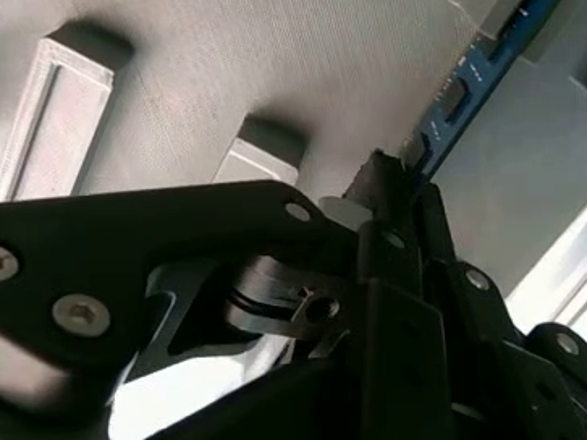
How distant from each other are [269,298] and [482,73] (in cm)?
6.7

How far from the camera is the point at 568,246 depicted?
0.588 ft

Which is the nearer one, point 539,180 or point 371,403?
point 371,403

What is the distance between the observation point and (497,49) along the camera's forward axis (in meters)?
0.13

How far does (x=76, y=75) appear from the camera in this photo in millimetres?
151

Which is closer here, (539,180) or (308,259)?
(308,259)

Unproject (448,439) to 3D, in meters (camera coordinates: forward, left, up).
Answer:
(0.076, -0.019, -0.027)

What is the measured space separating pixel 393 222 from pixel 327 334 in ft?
0.10

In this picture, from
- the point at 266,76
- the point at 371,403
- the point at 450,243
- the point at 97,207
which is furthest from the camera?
the point at 266,76

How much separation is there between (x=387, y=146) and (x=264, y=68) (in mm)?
36

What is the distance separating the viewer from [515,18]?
12.6cm

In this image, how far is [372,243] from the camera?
115 mm

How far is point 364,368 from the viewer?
83 mm

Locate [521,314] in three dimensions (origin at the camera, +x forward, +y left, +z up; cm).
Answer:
(19.1, -7.0, -2.9)

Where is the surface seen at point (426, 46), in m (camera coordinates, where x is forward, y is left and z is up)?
(0.151, -0.032, 0.041)

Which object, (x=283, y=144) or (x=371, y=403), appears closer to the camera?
(x=371, y=403)

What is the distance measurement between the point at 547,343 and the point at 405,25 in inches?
3.14

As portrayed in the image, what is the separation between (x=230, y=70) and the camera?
15.8cm

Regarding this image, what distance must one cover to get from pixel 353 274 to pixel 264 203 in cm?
2.0

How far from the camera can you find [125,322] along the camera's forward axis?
80mm

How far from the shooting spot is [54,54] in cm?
14.9

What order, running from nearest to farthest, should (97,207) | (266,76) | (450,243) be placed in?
(97,207)
(450,243)
(266,76)

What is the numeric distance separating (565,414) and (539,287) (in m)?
0.11
